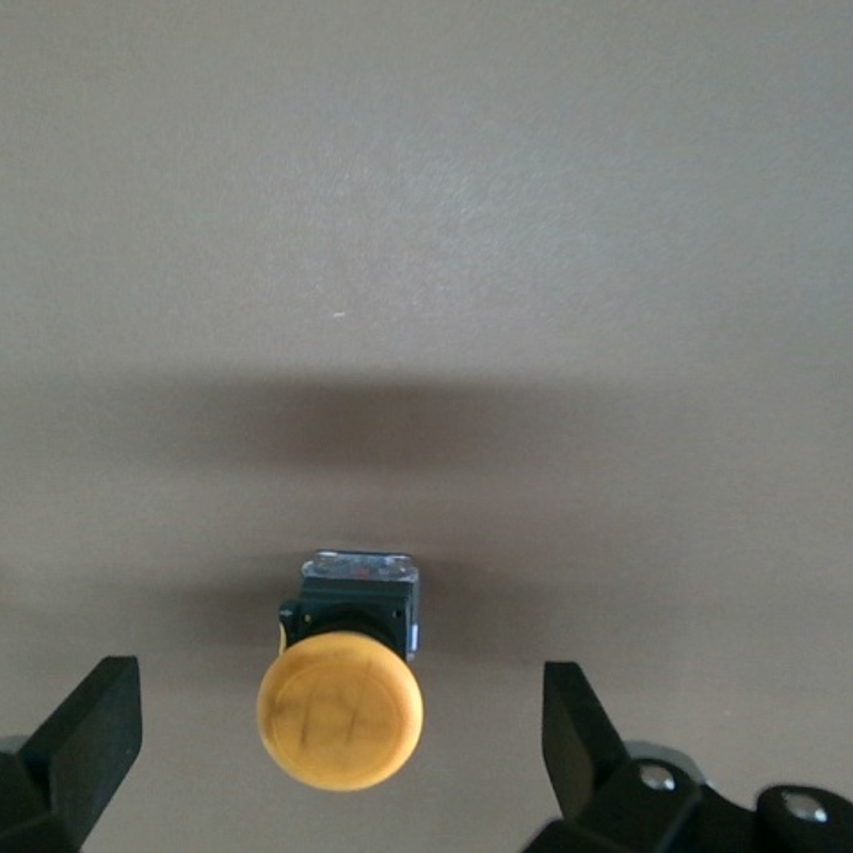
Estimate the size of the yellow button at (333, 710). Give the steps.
Physical size ≈ 3.8 cm
Opposite edges: (258, 710), (422, 710)
Size in the image = 422 - 258 = 164 px
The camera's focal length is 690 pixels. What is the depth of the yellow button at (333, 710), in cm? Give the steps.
Depth = focal length · physical size / size in the image = 690 · 3.8 / 164 = 16.0 cm
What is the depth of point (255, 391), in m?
0.224
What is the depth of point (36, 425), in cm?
22.7
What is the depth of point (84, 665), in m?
0.238
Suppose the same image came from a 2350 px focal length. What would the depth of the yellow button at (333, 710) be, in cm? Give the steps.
Depth = focal length · physical size / size in the image = 2350 · 3.8 / 164 = 54.5 cm
